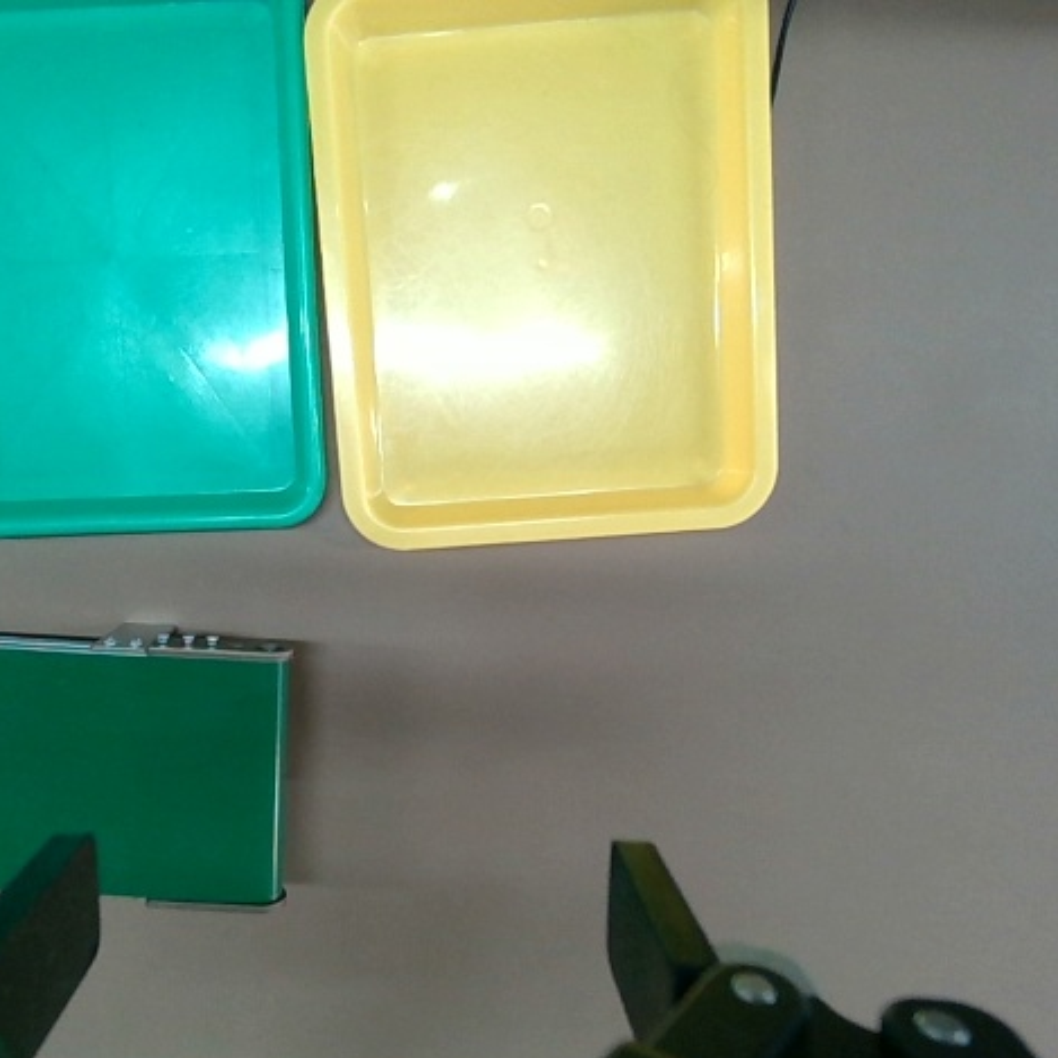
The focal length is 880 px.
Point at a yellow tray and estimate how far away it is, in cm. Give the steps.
Pixel: (544, 204)
Endpoints: (326, 275), (770, 265)
Size in pixels = √((770 - 326)² + (275 - 265)²) = 444 px
True size ≈ 26.3 cm
Depth = focal length × true size / size in pixels = 880 × 26.3 / 444 = 52.1 cm
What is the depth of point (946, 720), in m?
0.576
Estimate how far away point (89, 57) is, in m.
0.528
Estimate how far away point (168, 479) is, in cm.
55.8
